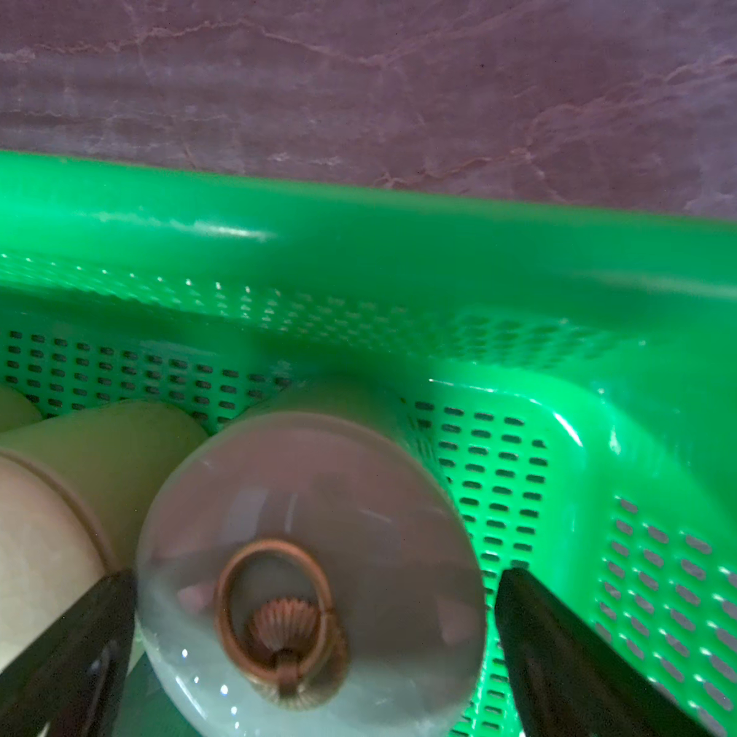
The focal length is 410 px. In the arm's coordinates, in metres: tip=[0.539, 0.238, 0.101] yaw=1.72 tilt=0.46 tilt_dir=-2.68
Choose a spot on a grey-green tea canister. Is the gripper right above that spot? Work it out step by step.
Grey-green tea canister: at (301, 504)
Going straight down, the gripper lands at: (312, 598)
Error right in the image ≈ 0.000 m
Error up in the image ≈ 0.025 m
Image right, in the arm's axes = (cos(yaw), sin(yaw)) = (cos(1.72), sin(1.72)) = (-0.149, 0.989)
Image up, in the arm's axes = (-sin(yaw), cos(yaw)) = (-0.989, -0.149)
Move = error right × image right + error up × image up = 0.000 × (-0.149, 0.989) + 0.025 × (-0.989, -0.149) = (-0.025, -0.004) m
Goal = tip + move = (0.539, 0.238) + (-0.025, -0.004) = (0.514, 0.234) m
Length of the move = √((-0.025)² + (-0.004)²) = 0.025 m
Lined up (within 0.02 m)? 0.025 ≥ 0.02, so no
